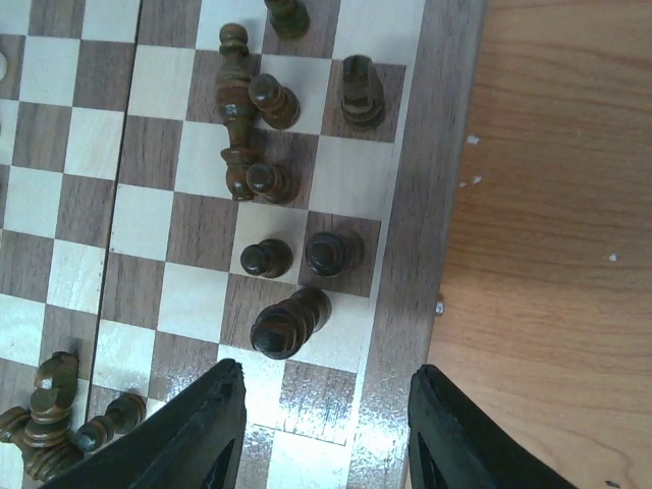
Compute the left/right, up/down and forward/back components of the move to the pawn near [268, 259], in the hand frame. [inches]
0.9 inches to the left, 0.1 inches up, 2.0 inches forward.
Before grasping the board near [125, 236], should you move the gripper right?
No.
Give me the depth of the dark brown rook near [286, 325]. [inches]
4.5 inches.
What forward distance along the tool axis separates the fingertips from the board near [125, 236] in inches?
3.4 inches.
Tell me the sideways offset of the dark brown rook near [286, 325] relative to the end effector. [inches]
0.5 inches to the left.
